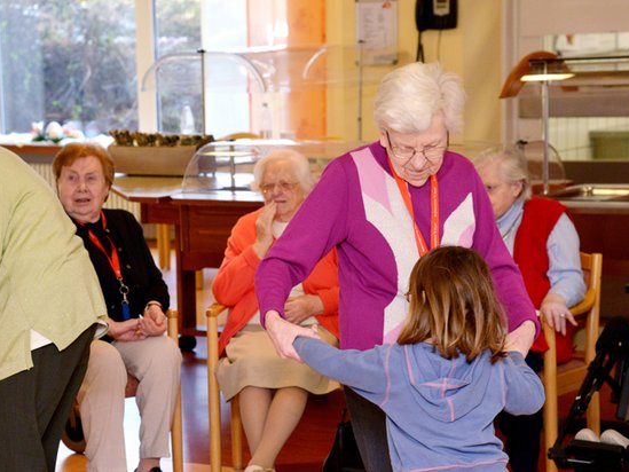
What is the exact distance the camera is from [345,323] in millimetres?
2413

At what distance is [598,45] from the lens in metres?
6.91

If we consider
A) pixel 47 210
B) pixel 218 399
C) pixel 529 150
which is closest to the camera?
pixel 47 210

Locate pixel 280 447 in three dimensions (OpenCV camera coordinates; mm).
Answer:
(-105, 644, 3482)

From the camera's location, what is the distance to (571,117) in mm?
6888

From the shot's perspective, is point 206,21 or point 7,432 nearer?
point 7,432

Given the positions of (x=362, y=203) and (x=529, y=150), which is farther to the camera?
(x=529, y=150)

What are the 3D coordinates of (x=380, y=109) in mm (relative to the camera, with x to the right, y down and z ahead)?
(138, -262, 2366)

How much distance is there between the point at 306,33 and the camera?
791 cm

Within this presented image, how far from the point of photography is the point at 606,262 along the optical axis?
466 cm

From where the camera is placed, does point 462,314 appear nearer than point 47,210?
Yes

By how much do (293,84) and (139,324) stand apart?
4.38 m

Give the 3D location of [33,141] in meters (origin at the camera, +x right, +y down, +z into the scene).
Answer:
(-2.40, -0.81, 9.76)

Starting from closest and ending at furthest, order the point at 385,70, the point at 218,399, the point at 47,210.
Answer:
the point at 47,210, the point at 218,399, the point at 385,70

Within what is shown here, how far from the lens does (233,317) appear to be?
3.78 meters

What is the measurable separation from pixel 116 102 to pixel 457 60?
3.89 metres

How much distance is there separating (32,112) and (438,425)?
8759mm

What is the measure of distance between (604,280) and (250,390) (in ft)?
7.76

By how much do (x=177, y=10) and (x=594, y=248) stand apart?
5.99 metres

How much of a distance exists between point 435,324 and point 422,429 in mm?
214

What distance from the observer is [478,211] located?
95.9 inches

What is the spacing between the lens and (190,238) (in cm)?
521

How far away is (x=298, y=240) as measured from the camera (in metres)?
2.36
